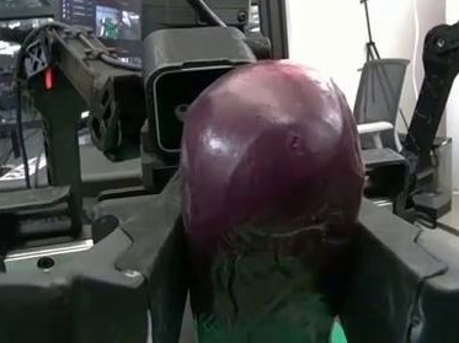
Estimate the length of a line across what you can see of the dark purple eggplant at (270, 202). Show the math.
True size ≈ 3.7 cm
Edge pixels: (182, 202), (359, 202)
Size in the image = 359 − 182 = 177 px
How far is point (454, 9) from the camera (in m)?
2.918
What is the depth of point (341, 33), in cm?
336.5
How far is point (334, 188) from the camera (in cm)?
7.6
